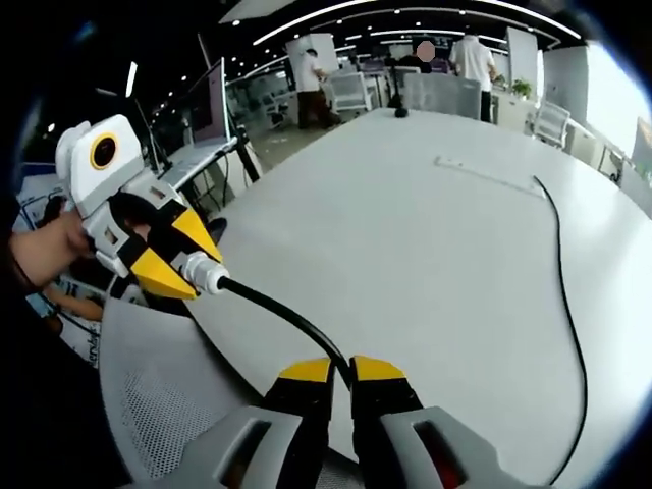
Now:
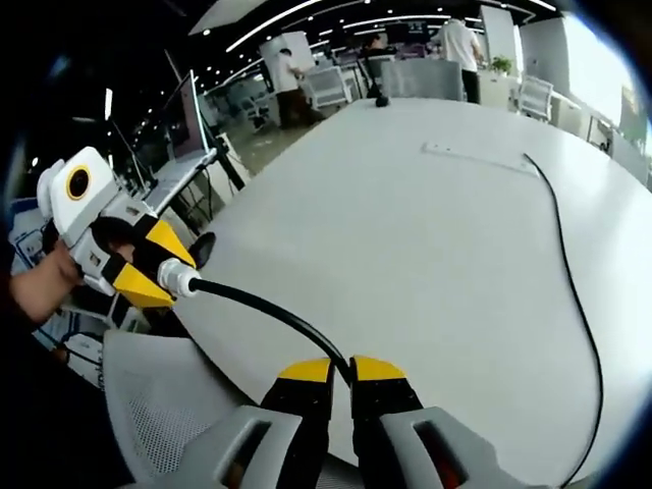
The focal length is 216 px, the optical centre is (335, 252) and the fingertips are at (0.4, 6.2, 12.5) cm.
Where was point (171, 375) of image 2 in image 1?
[171, 352]
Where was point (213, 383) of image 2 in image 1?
[212, 364]
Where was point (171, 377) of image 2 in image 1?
[170, 354]
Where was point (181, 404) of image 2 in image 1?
[180, 388]
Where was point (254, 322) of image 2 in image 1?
[259, 317]
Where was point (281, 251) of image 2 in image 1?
[292, 243]
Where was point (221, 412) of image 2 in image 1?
[220, 398]
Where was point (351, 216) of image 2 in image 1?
[362, 217]
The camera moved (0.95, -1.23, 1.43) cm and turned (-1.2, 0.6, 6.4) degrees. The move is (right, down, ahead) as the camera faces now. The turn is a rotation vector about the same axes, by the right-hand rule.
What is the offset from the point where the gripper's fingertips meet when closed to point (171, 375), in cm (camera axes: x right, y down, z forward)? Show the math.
In image 1: (171, 352)
Lens distortion: too large to triangulate
Estimated depth ~ 19.9 cm
Right of the camera ~ -22.9 cm
Down from the camera ~ 17.1 cm
Offset = (right, down, depth) - fingertips = (-22.9, 17.1, 19.9) - (0.4, 6.2, 12.5) = (-23.3, 10.9, 7.4) cm
Is that point where the fingertips would close? no
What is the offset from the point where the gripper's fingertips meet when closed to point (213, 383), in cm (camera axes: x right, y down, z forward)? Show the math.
In image 1: (212, 364)
Lens distortion: too large to triangulate
Estimated depth ~ 23.3 cm
Right of the camera ~ -17.6 cm
Down from the camera ~ 18.9 cm
Offset = (right, down, depth) - fingertips = (-17.6, 18.9, 23.3) - (0.4, 6.2, 12.5) = (-18.0, 12.7, 10.8) cm
Is that point where the fingertips would close? no
